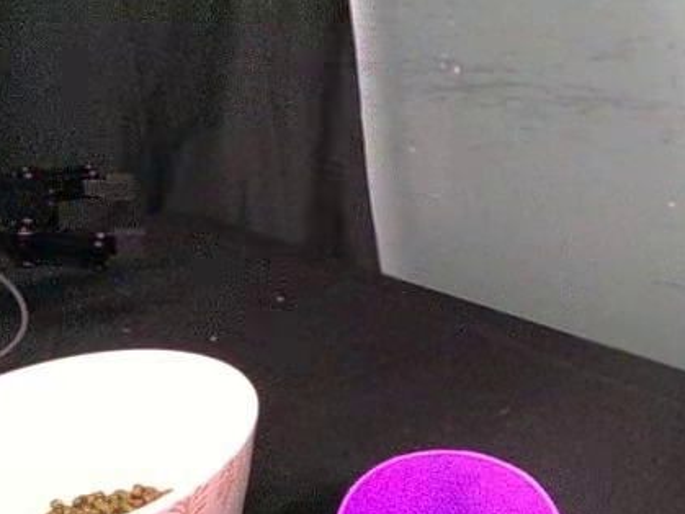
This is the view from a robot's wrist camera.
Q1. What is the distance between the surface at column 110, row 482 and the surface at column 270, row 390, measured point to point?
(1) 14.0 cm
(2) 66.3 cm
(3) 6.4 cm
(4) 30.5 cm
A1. (1)

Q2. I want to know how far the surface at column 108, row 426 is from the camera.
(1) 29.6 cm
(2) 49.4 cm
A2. (1)

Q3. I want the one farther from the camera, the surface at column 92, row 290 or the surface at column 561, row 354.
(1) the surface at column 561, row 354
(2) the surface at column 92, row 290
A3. (2)

